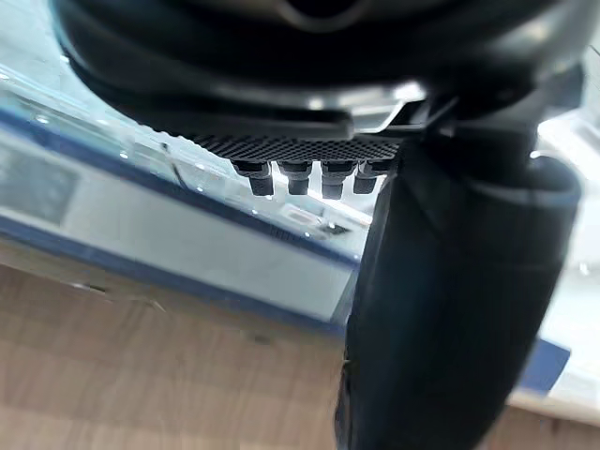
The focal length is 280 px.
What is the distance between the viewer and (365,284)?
0.066 metres

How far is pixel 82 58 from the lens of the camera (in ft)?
0.147

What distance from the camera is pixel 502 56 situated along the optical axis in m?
0.041

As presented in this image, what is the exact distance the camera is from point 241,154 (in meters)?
0.081

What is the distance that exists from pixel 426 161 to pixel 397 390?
4.6 centimetres

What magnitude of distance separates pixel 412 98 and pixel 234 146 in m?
0.044

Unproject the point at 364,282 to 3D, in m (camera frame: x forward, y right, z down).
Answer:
(0.067, 0.012, 0.011)

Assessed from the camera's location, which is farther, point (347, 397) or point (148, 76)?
point (347, 397)

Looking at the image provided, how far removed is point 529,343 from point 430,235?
0.026 m

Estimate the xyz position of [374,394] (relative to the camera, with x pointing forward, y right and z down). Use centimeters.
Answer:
(6.1, 1.4, 3.4)

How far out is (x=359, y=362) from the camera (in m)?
0.065

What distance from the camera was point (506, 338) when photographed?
0.052m

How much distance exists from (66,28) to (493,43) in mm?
62

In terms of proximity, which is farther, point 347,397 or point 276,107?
point 347,397

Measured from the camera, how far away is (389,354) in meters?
0.058

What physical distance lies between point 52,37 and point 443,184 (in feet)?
0.666

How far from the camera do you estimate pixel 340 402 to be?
0.073 metres

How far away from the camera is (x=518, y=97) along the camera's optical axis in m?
0.045

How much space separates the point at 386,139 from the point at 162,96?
0.044 metres

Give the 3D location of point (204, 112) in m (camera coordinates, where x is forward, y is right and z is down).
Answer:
(0.049, -0.019, -0.022)
